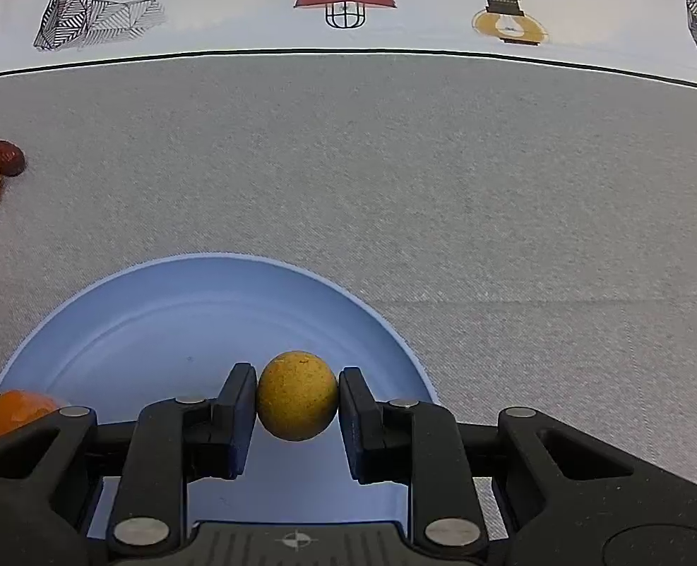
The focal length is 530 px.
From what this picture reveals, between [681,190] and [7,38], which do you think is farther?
[7,38]

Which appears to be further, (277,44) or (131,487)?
(277,44)

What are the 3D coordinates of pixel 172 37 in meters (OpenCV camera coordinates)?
(-0.139, -0.197, 0.375)

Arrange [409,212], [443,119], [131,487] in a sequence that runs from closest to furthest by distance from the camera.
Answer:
[131,487]
[409,212]
[443,119]

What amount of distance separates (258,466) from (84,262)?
149mm

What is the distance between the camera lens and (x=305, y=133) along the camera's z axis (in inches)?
12.62

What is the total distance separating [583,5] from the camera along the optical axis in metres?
0.398

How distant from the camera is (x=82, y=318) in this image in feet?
0.739

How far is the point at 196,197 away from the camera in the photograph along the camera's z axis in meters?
0.292

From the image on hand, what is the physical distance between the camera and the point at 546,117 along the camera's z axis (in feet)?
1.104

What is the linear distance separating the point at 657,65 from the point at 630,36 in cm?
3.8

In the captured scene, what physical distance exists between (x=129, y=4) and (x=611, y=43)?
0.427 m

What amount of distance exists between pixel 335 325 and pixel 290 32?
25.9 cm

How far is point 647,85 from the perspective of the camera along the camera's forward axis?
368 millimetres

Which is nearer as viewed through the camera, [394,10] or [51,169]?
[51,169]

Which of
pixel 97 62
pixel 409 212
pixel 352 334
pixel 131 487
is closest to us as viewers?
pixel 131 487

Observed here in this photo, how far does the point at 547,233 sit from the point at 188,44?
0.973 ft

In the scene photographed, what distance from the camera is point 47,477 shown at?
64 mm

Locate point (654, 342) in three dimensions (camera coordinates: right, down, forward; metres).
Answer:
(0.165, 0.034, 0.249)

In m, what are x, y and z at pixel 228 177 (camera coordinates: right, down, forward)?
(-0.070, -0.062, 0.301)

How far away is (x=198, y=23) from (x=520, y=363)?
35.2 cm

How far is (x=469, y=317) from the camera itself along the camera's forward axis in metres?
0.257

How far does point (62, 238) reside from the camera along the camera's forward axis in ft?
0.898
